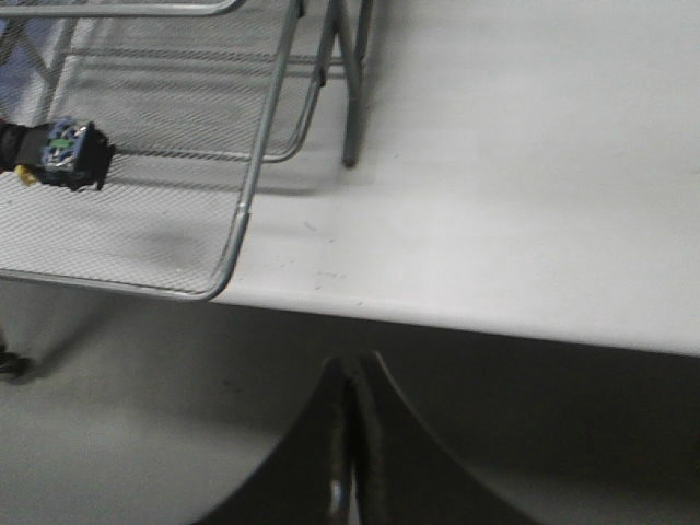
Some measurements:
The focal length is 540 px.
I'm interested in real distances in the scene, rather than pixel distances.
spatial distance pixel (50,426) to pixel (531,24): 49.9 inches.
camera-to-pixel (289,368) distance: 45.8 inches.
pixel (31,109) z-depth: 18.6 inches.
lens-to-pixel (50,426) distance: 48.0 inches.
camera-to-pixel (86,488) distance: 45.5 inches.
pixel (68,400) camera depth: 48.6 inches.
